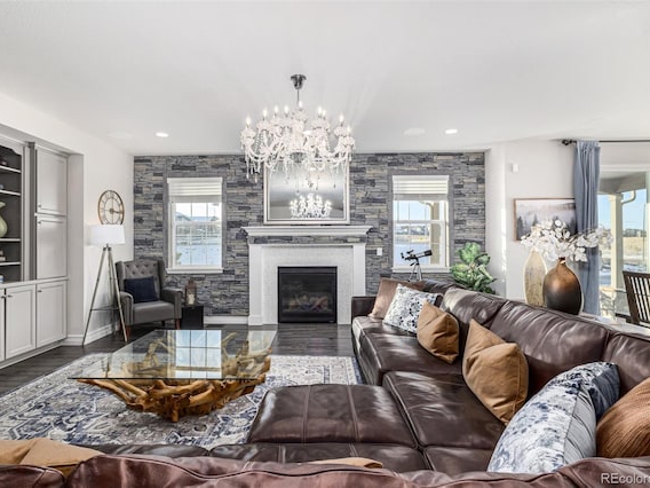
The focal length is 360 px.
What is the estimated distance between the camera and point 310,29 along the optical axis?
2410 millimetres

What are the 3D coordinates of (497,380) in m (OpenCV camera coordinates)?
(0.76, 0.60, 1.64)

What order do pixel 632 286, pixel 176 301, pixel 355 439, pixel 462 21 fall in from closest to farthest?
pixel 355 439
pixel 462 21
pixel 632 286
pixel 176 301

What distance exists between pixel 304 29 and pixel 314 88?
34.8 inches

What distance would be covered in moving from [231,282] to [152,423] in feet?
11.1

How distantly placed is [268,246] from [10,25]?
3837mm

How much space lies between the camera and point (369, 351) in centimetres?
276

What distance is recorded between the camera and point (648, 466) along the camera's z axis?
628 mm

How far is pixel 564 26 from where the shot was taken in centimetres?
251

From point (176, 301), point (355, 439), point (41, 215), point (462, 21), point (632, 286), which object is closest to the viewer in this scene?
point (355, 439)

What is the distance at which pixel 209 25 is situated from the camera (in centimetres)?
234

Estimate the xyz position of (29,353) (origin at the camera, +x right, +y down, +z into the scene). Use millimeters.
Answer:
(-3201, 1182, 3779)

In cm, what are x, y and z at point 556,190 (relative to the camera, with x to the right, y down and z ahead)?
(329, -76, 533)

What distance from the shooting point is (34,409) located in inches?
99.5

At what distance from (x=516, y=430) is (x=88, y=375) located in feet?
7.60

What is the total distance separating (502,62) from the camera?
295 cm

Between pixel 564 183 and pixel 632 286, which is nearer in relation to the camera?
pixel 632 286

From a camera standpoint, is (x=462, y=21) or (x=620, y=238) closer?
(x=462, y=21)

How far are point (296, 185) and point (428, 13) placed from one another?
355cm

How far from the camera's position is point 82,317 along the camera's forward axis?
434cm

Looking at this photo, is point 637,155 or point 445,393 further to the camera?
point 637,155

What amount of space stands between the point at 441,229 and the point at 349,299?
1823 mm

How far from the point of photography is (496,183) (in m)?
5.46
